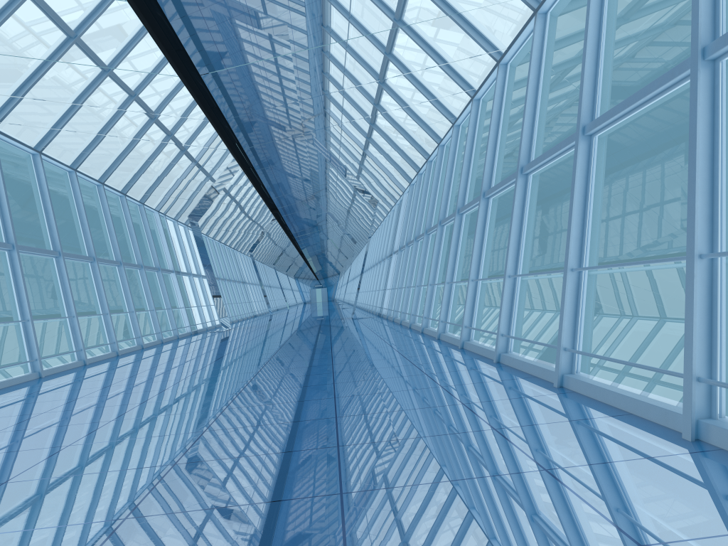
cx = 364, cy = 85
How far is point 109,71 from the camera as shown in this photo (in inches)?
291

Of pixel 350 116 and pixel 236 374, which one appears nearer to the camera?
pixel 236 374

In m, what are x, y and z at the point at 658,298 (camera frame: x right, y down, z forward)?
(15.25, 11.05, 31.15)

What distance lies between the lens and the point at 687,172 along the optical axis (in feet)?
121

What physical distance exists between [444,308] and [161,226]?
1492 centimetres

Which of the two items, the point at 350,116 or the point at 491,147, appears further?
the point at 350,116

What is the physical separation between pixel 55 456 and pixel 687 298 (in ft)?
14.3

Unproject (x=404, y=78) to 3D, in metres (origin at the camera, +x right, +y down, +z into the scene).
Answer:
(0.66, -0.11, 9.79)

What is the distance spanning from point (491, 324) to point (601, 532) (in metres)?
20.2

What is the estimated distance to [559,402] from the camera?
450cm

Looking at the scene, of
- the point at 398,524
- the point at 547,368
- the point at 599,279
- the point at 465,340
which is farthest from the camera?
the point at 599,279

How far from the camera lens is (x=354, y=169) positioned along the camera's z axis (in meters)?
16.0

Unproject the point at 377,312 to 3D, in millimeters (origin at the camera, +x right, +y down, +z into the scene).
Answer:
(494, 8529, 22612)

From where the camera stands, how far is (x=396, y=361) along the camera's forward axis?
8007 millimetres

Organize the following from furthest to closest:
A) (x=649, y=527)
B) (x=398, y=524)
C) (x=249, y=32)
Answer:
(x=249, y=32)
(x=398, y=524)
(x=649, y=527)

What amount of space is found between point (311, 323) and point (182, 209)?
20.3 ft

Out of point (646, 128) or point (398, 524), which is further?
point (646, 128)

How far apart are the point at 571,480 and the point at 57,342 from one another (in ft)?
100

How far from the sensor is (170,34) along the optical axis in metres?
6.45

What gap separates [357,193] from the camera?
66.7ft

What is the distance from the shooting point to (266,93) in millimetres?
8582

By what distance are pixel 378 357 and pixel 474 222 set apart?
15.2m

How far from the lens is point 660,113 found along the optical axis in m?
38.4
